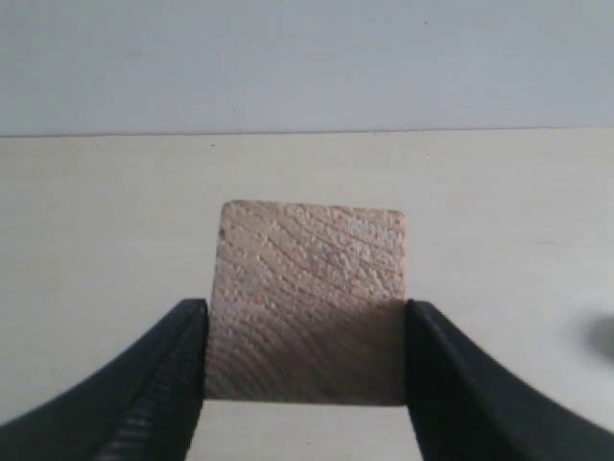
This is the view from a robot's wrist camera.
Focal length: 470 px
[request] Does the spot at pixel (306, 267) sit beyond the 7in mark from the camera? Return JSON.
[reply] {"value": false}
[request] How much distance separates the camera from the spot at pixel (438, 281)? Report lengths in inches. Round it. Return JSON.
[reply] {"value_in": 19}
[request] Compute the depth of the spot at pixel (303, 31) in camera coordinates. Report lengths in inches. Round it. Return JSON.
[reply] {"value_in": 15}
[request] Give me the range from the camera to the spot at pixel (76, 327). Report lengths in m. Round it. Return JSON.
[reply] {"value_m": 0.42}
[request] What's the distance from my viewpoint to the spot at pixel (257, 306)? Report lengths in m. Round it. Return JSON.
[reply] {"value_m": 0.11}
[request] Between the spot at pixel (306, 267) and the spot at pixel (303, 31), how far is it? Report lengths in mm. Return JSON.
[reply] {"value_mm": 305}
